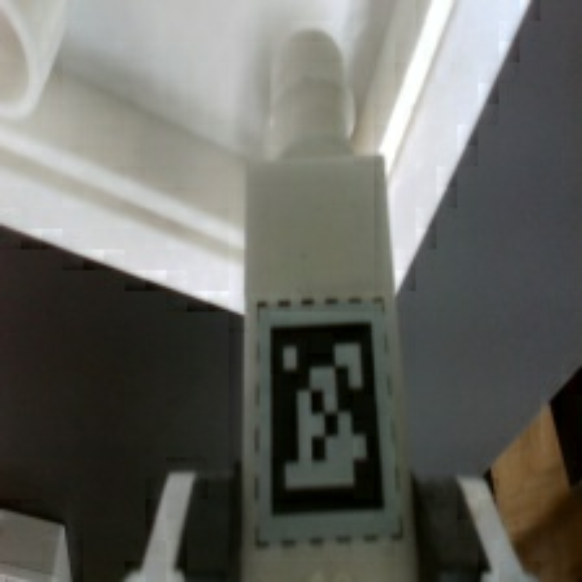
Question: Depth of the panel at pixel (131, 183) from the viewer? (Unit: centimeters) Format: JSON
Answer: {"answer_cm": 16.1}

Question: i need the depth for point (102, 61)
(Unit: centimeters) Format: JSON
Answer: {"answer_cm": 16.6}

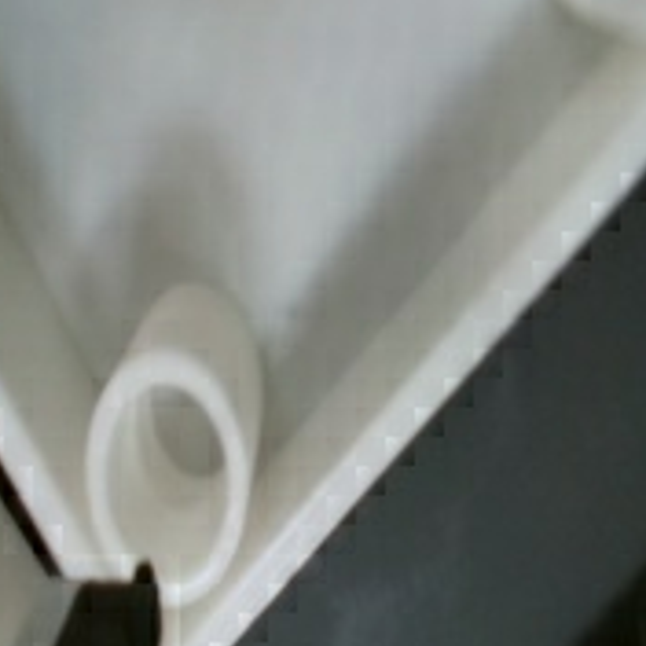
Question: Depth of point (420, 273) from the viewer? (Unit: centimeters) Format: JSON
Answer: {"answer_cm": 14.9}

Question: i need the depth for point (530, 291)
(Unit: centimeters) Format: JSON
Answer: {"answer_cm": 13.6}

